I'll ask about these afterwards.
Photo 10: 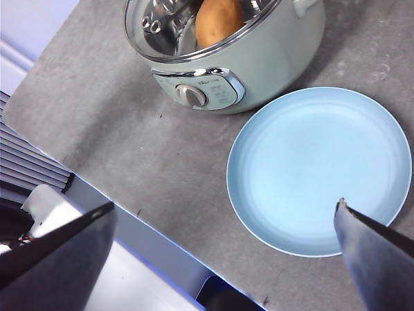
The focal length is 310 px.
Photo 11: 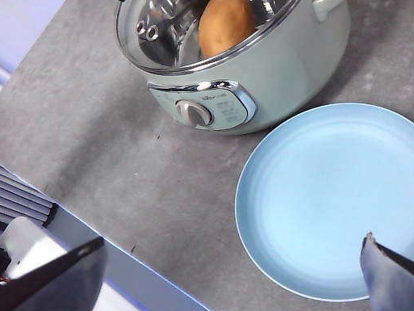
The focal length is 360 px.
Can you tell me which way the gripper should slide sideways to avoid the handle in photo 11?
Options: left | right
left
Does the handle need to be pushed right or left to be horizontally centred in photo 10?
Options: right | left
left
